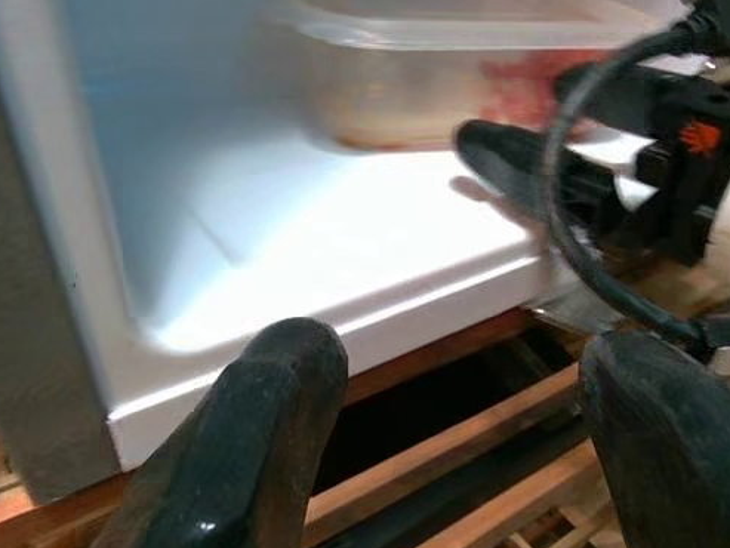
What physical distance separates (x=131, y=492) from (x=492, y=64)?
251mm

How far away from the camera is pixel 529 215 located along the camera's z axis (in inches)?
8.52

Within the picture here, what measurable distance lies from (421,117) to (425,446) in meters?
0.148

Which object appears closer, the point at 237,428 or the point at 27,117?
the point at 237,428

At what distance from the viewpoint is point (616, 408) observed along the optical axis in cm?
8.1

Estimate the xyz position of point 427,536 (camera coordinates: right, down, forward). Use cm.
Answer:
(1.9, 8.2, 18.1)

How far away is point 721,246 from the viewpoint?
0.584 ft

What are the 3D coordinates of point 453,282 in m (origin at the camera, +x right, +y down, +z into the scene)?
(0.030, 0.003, 0.198)

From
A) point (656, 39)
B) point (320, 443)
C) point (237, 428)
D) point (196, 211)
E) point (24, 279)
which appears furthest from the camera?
point (196, 211)

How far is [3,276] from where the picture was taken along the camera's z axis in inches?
4.66

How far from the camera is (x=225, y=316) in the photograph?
6.32 inches

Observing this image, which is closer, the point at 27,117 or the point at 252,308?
the point at 27,117

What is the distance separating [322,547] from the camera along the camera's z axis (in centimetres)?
17.1

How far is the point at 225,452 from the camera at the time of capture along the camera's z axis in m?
0.064

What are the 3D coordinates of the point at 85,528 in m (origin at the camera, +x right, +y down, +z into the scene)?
(-0.077, 0.070, 0.167)

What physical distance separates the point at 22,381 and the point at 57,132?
54 mm

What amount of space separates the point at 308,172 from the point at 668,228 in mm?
137

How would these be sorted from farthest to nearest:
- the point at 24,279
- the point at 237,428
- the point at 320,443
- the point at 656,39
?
the point at 656,39 > the point at 24,279 > the point at 320,443 > the point at 237,428

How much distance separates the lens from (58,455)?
145 millimetres

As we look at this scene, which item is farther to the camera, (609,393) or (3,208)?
(3,208)

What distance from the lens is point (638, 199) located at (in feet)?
0.687

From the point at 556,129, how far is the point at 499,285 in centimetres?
5.6
